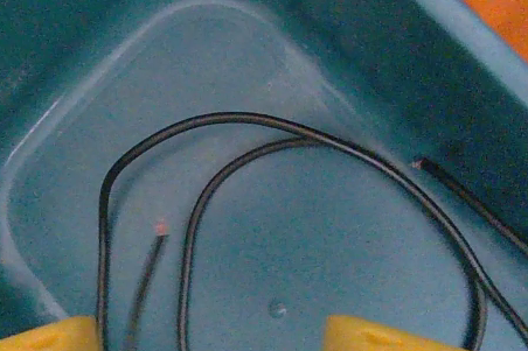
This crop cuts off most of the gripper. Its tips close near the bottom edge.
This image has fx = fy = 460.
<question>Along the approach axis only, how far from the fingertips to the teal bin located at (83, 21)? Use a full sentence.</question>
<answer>The forward offset of the teal bin from the gripper's fingertips along the gripper's pointing direction is 7.9 cm.</answer>
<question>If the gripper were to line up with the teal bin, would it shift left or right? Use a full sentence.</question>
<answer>Relative to my fingers, the teal bin is on my left.</answer>
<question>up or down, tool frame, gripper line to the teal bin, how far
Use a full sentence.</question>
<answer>In the end effector frame, the vertical misalignment between the approach axis and the teal bin is 5.2 cm up.</answer>
